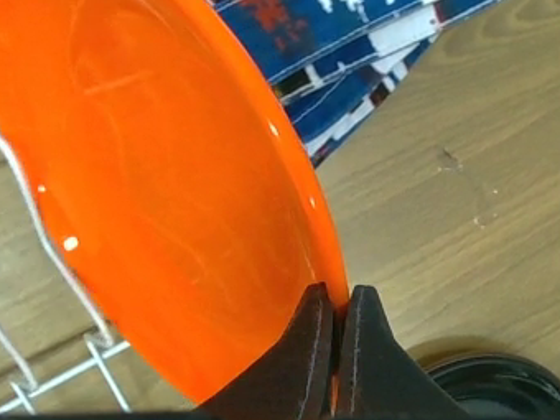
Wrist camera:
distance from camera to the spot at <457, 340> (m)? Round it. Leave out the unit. 0.35
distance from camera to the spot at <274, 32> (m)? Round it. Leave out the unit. 0.29
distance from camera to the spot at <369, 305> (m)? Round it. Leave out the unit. 0.13
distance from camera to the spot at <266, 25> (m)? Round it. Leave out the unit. 0.29
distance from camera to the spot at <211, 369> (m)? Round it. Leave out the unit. 0.21
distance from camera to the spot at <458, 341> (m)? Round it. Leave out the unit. 0.35
